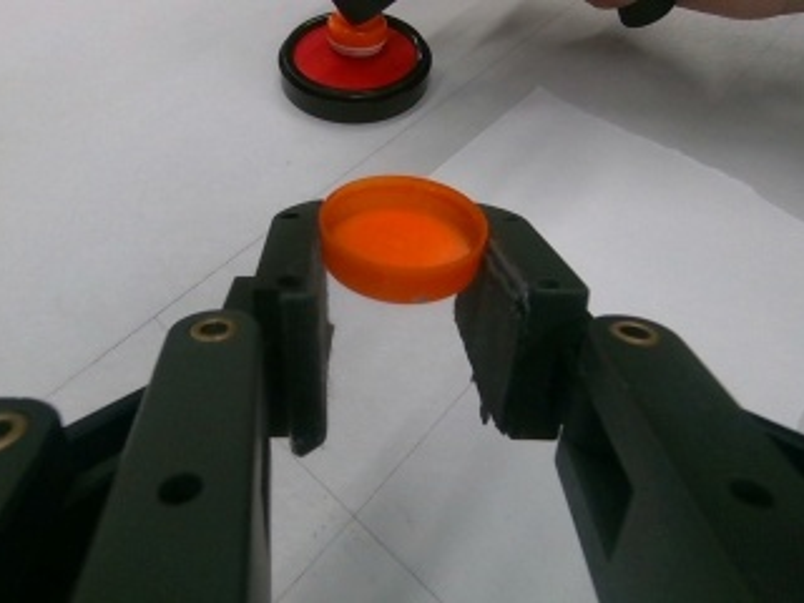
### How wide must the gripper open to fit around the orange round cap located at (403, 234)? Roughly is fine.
It measures about 3 centimeters.

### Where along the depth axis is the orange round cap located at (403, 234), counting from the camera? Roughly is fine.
Somewhere near 11 centimeters.

